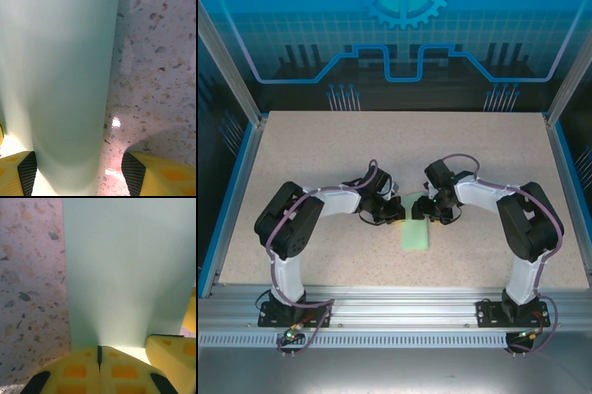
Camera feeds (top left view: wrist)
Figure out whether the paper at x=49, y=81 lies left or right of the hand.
Left, I think.
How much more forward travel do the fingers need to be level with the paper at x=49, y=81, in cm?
Approx. 0.7 cm.
